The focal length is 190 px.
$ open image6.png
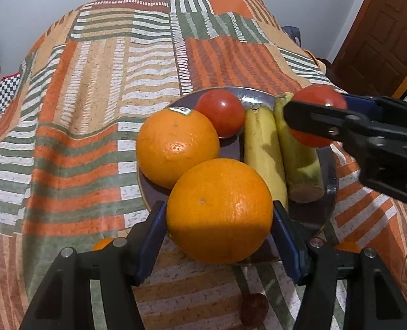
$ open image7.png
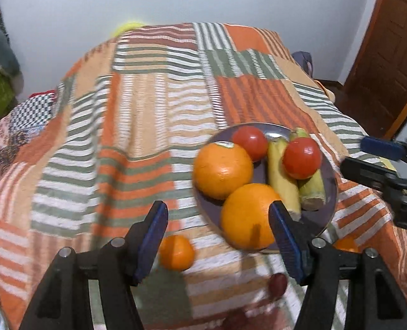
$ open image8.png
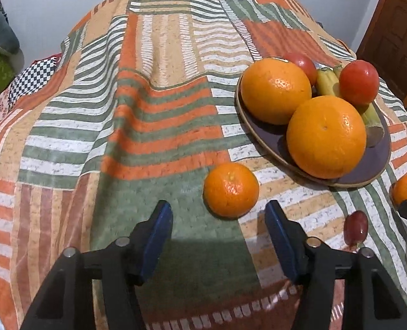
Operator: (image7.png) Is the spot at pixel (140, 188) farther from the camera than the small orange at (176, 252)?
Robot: Yes.
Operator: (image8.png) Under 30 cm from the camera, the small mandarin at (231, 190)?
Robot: Yes.
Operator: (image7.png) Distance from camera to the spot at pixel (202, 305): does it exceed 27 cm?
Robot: No.
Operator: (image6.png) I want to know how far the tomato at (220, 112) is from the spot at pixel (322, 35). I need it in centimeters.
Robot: 202.2
